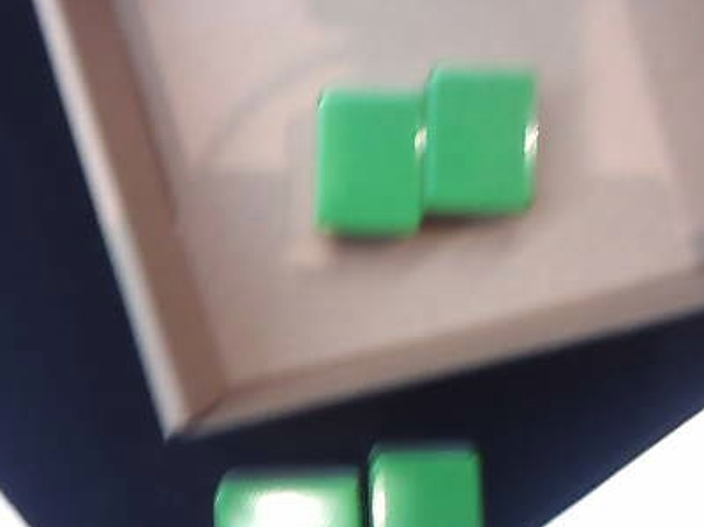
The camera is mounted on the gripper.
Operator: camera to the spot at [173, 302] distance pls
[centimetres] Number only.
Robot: 22.9
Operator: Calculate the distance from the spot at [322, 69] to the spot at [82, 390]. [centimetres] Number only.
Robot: 13.3
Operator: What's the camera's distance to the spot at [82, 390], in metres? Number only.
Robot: 0.265
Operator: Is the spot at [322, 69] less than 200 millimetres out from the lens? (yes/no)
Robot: no
